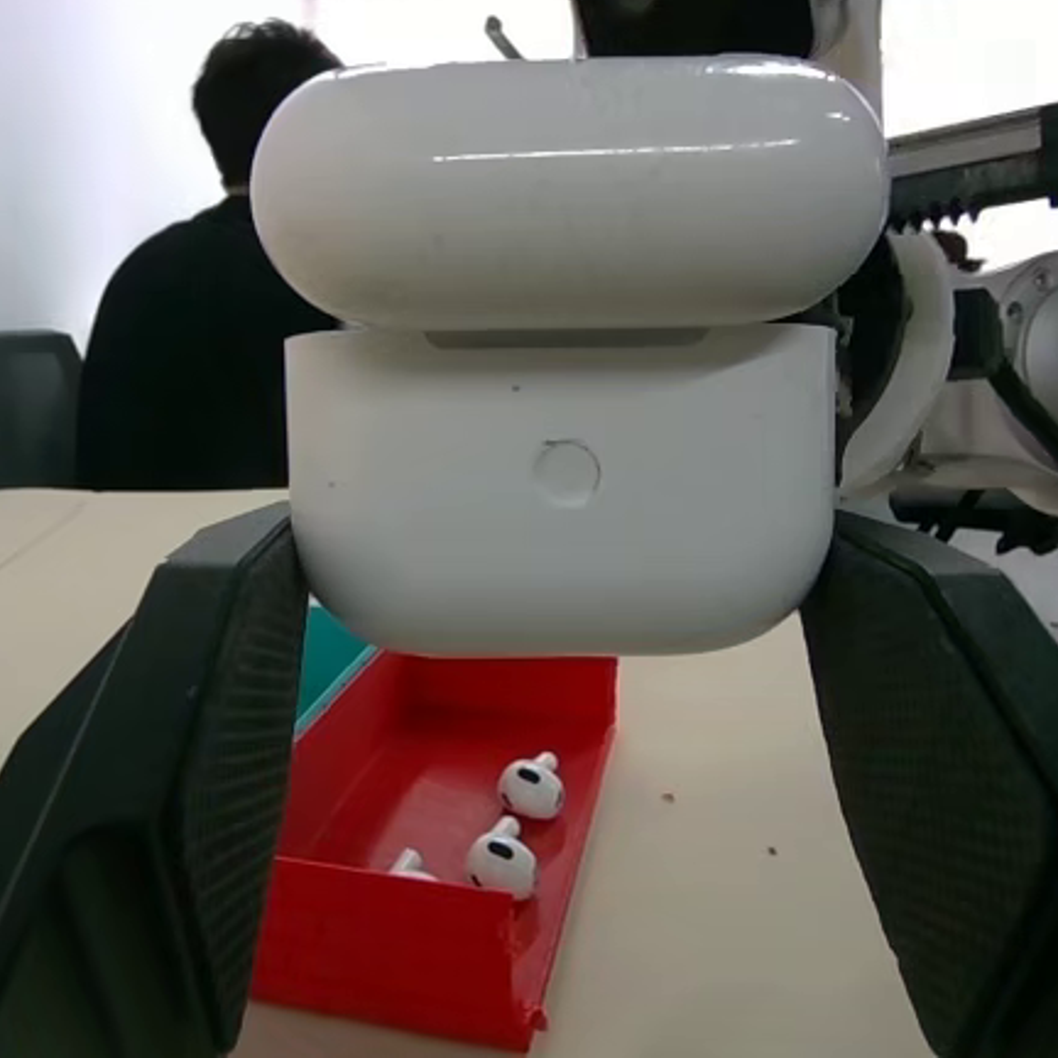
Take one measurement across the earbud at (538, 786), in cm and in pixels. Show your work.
True size ≈ 2.0 cm
Edges: (500, 786), (562, 786)
Size in pixels = 562 - 500 = 62 px
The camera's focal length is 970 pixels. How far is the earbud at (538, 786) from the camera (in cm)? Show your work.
Depth = focal length × true size / size in pixels = 970 × 2.0 / 62 = 31.3 cm
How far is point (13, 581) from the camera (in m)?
0.567
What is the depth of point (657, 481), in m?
0.083
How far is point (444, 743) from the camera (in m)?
0.353
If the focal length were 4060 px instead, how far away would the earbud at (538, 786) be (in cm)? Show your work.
Depth = focal length × true size / size in pixels = 4060 × 2.0 / 62 = 131.0 cm
